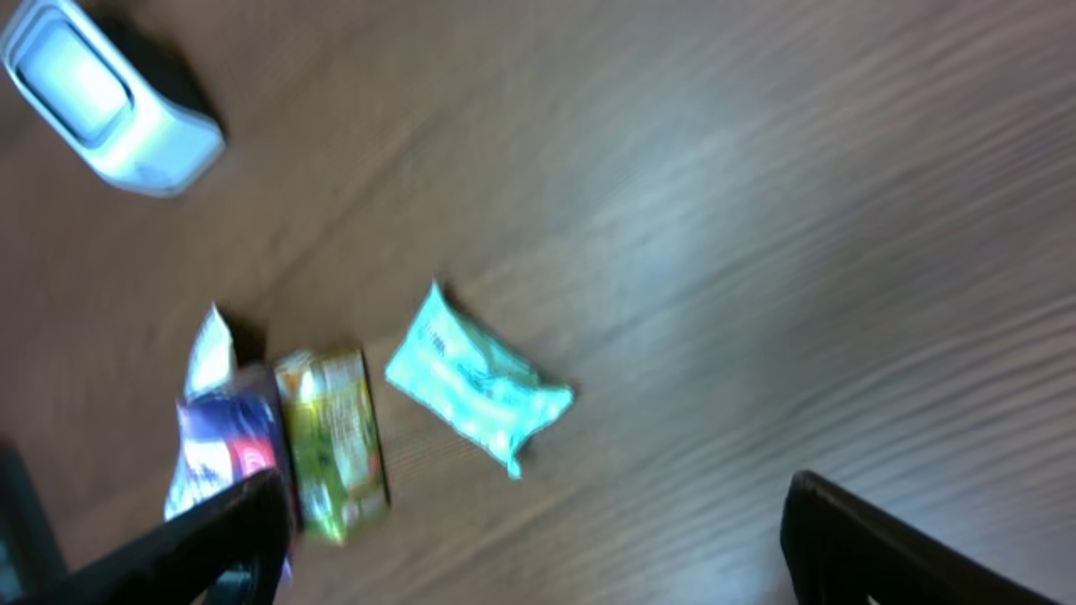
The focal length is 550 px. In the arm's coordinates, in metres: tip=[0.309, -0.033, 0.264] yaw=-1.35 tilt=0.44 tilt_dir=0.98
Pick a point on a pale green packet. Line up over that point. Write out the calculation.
Pale green packet: at (464, 377)
Spot straight below the gripper: (667, 309)
Offset right in the image ≈ -0.131 m
Offset up in the image ≈ -0.050 m
Image right, in the arm's axes = (cos(yaw), sin(yaw)) = (cos(-1.35), sin(-1.35)) = (0.219, -0.976)
Image up, in the arm's axes = (-sin(yaw), cos(yaw)) = (0.976, 0.219)
Move = offset right * image right + offset up * image up = -0.131 * (0.219, -0.976) + (-0.050) * (0.976, 0.219) = (-0.077, 0.117) m
Goal = tip + move = (0.309, -0.033) + (-0.077, 0.117) = (0.232, 0.084) m
Length of the move = sqrt((-0.077)^2 + 0.117^2) = 0.140 m
Already lined up (within 0.02 m)? 0.140 >= 0.02, so no
